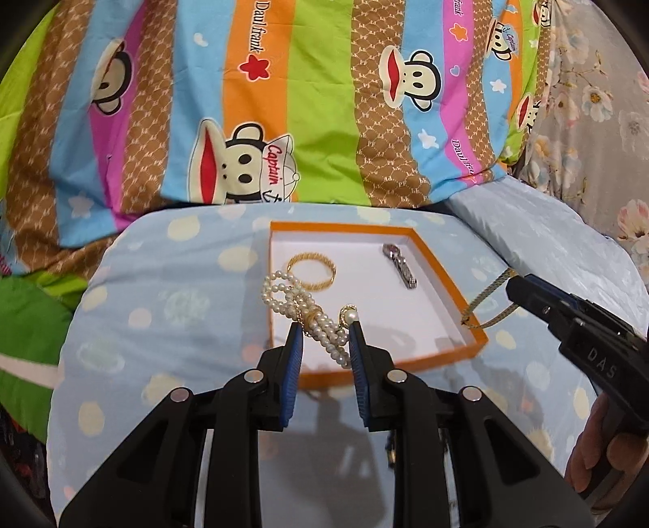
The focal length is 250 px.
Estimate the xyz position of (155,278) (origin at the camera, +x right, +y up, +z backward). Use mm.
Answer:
(-199, -17, -245)

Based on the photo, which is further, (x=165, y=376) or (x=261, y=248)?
(x=261, y=248)

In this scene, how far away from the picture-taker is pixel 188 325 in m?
0.213

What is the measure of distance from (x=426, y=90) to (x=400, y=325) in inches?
24.11

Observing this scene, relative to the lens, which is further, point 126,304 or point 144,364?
point 126,304

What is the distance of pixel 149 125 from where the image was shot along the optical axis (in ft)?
1.193

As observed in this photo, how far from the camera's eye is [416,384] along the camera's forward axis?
69mm

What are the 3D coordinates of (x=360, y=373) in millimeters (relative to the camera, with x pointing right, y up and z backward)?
(13, -40, -85)

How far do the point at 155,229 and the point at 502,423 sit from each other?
0.415 meters

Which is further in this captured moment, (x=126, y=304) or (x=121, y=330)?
(x=126, y=304)

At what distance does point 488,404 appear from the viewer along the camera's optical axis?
5.3cm

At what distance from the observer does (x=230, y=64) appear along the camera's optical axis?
34.2 cm

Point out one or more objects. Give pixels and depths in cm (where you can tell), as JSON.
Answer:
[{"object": "orange-rimmed white tray", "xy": [448, 280], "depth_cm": 27.3}, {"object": "gold bangle", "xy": [311, 270]}, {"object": "pearl bracelet", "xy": [302, 307]}, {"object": "silver watch", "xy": [400, 264], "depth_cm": 31.7}, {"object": "bright striped monkey-print quilt", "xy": [284, 102], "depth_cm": 41.7}]

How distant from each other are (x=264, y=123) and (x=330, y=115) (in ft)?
0.445

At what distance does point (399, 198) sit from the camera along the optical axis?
1.662ft

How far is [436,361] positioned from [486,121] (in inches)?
32.08

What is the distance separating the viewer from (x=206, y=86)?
0.336 metres

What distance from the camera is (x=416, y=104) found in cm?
51.6
